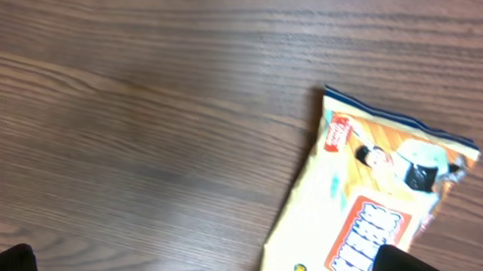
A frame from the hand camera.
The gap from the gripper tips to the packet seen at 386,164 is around 20.7 cm.
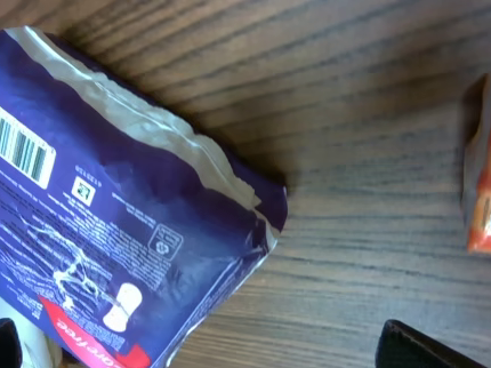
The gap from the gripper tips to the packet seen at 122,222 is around 5.0 cm.
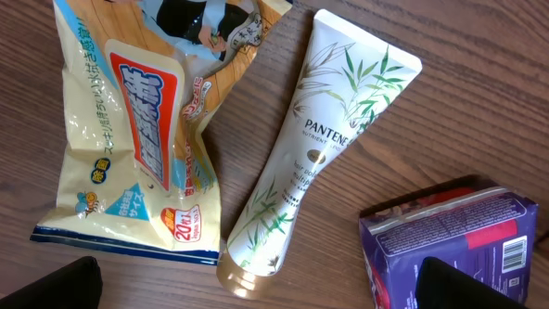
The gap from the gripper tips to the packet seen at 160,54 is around 11.7 cm.
